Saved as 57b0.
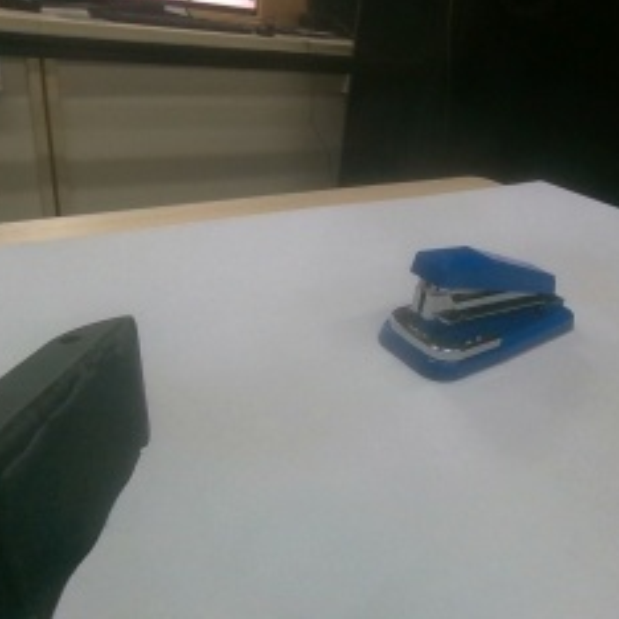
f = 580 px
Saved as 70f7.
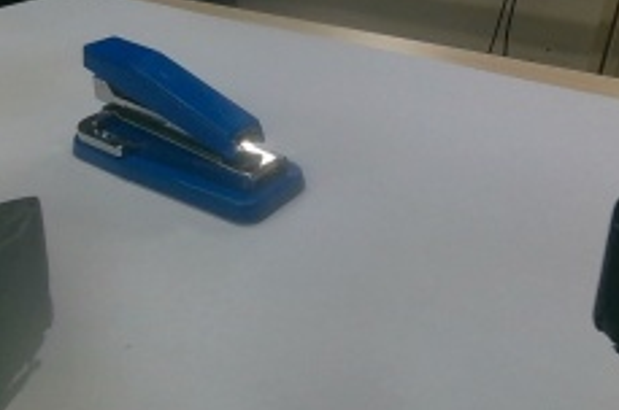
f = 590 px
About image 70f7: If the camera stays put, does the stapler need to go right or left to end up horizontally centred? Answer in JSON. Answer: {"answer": "right"}
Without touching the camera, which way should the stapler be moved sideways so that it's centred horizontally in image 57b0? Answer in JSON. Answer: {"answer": "left"}
